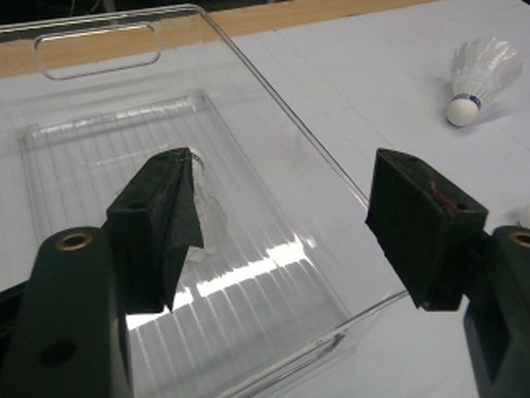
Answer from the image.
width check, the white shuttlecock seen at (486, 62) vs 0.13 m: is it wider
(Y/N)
N

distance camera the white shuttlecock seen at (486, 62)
Depth: 0.329 m.

